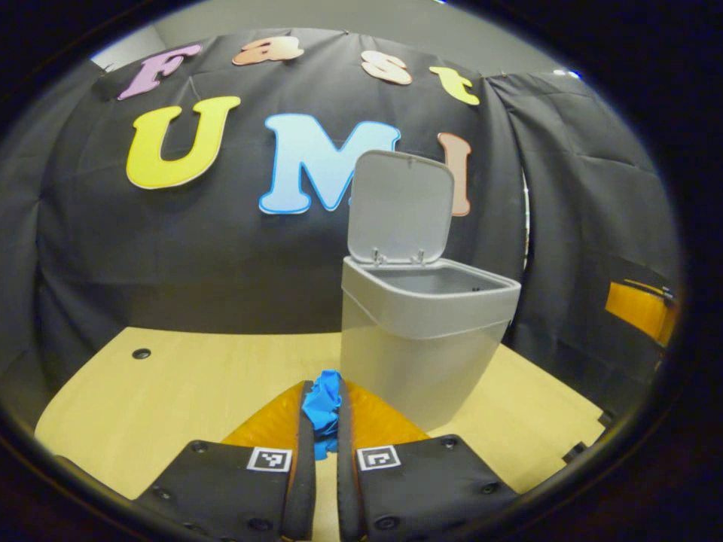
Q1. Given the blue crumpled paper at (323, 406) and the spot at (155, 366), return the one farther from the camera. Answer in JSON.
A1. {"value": "spot at (155, 366)"}

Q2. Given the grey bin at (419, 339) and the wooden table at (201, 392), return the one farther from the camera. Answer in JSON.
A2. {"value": "wooden table"}

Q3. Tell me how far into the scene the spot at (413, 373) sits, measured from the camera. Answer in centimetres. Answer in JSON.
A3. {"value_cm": 24.3}

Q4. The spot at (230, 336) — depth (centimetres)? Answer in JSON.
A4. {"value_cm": 59.4}

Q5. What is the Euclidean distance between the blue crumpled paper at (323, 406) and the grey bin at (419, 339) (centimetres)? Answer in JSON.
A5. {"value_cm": 15.1}

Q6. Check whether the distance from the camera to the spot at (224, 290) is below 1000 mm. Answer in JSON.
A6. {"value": true}

